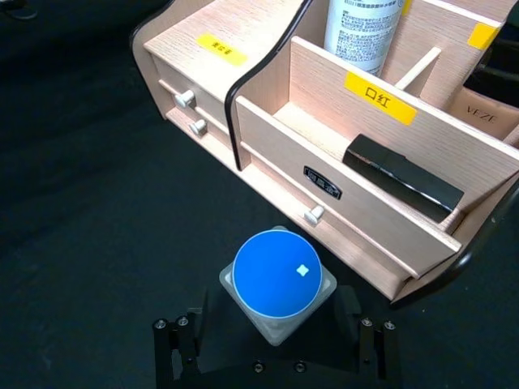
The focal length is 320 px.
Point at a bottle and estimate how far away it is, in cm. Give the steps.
Location: (361, 26)
Endpoints: (328, 16), (391, 38)
Apparent size = sqrt((391 - 328)^2 + (38 - 16)^2) = 67 px
True size: about 4.2 cm
Distance from the camera = focal length * true size / apparent size = 320 * 4.2 / 67 = 20.1 cm
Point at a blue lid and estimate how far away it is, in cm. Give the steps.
Location: (276, 267)
Endpoints: (233, 274), (321, 274)
Apparent size = 321 - 233 = 88 px
True size: about 5.3 cm
Distance from the camera = focal length * true size / apparent size = 320 * 5.3 / 88 = 19.3 cm
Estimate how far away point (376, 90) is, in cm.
19.6
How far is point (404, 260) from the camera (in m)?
0.196
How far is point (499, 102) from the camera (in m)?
0.177
